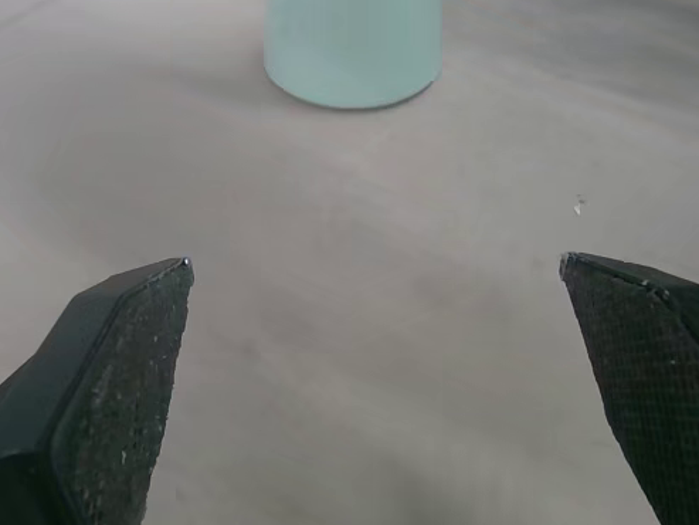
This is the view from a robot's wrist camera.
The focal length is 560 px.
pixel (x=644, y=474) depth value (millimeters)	79
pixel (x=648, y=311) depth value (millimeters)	77
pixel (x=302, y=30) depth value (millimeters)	212
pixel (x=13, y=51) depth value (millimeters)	253
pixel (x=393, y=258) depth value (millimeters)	179
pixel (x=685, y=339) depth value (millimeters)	70
